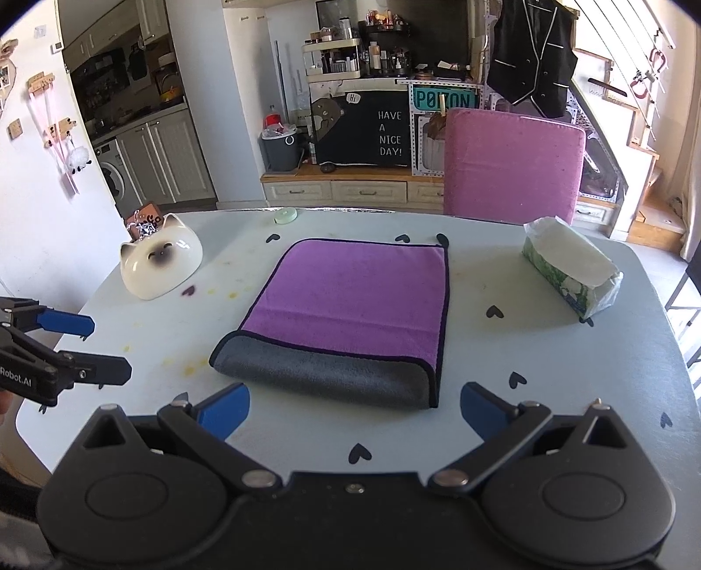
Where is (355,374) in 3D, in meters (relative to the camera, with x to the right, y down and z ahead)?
(-0.004, 0.086, 0.391)

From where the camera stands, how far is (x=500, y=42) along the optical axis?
1084mm

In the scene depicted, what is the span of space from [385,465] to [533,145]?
1.632m

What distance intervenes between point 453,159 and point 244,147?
1.351 m

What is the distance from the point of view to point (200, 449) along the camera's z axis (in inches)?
2.48

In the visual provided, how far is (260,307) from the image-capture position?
50.0 cm

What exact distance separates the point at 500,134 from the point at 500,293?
127.2cm

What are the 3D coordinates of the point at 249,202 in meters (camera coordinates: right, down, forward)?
(-0.807, -0.750, 2.246)

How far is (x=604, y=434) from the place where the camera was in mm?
66

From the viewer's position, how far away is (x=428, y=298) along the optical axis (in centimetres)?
48.2

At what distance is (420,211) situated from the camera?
6.594 feet

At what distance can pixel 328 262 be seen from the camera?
0.559m

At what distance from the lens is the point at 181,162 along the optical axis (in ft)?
6.850

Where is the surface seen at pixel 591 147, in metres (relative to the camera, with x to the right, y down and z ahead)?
(1.371, -0.920, 1.381)

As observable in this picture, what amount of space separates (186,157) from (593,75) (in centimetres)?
274.4

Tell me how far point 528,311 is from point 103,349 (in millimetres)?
736

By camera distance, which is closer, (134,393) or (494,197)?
(134,393)

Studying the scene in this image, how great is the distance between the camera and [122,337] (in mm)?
482

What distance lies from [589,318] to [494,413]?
457mm

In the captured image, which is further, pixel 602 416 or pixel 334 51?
pixel 334 51

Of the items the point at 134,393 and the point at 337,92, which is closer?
the point at 134,393

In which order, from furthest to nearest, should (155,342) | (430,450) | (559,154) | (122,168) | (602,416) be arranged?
(122,168) > (559,154) > (155,342) > (430,450) > (602,416)

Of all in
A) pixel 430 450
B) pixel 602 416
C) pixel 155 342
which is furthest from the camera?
pixel 155 342
